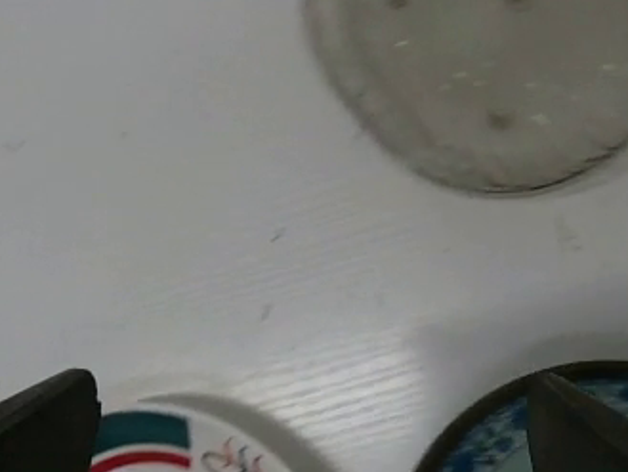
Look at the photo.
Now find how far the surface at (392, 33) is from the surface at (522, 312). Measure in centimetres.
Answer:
about 11.5 cm
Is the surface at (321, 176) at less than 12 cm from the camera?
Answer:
no
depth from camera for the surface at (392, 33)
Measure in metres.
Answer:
about 0.288 m
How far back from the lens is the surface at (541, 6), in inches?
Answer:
about 10.6 in
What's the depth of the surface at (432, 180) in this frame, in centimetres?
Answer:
about 27.8 cm
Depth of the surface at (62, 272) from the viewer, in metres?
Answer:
about 0.334 m
